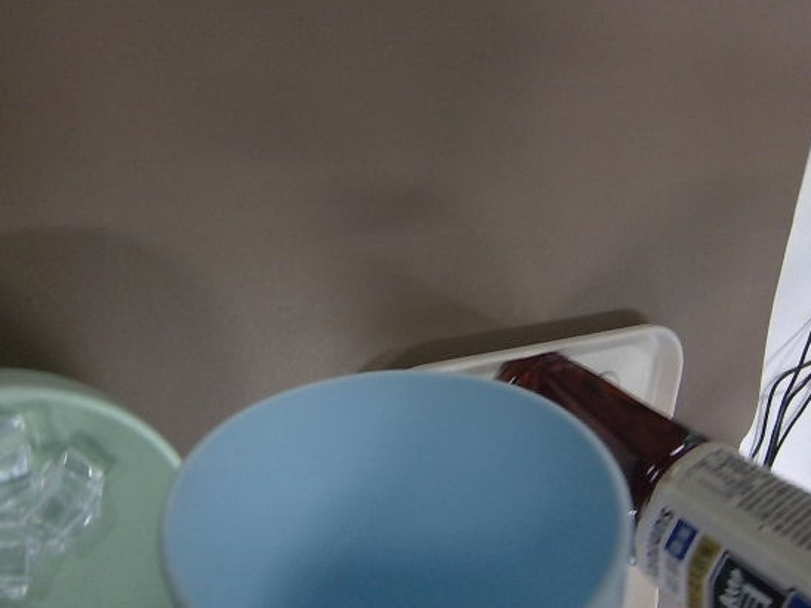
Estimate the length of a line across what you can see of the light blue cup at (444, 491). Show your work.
Physical size ≈ 9.5 cm
Endpoints: (172, 491), (625, 491)
Size in the image = 625 - 172 = 453 px
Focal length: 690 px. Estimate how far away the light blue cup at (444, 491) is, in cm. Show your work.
Distance from the camera = focal length · physical size / size in the image = 690 · 9.5 / 453 = 14.5 cm
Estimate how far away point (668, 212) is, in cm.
34.3
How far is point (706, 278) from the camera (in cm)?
38.6
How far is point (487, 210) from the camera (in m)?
0.28
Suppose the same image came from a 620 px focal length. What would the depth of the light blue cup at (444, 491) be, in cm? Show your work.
Distance from the camera = focal length · physical size / size in the image = 620 · 9.5 / 453 = 13.0 cm
